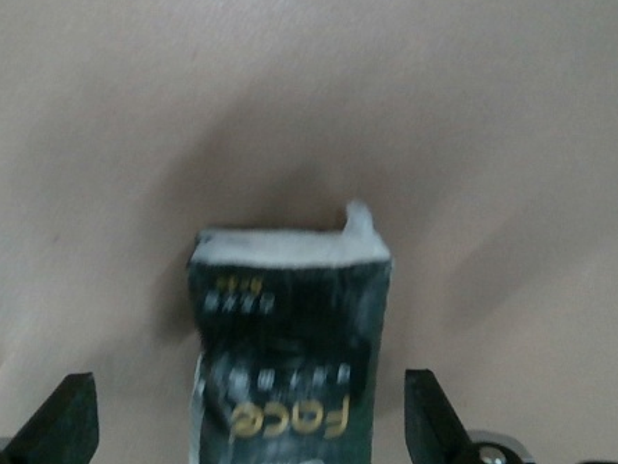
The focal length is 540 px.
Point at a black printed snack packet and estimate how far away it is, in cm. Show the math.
Location: (288, 303)
Opposite edges: (203, 350), (378, 350)
Size in the image = 378 - 203 = 175 px
Physical size ≈ 4.8 cm
Depth = focal length · physical size / size in the image = 540 · 4.8 / 175 = 14.8 cm
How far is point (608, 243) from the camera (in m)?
0.165
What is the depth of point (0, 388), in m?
0.171
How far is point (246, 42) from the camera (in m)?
0.147
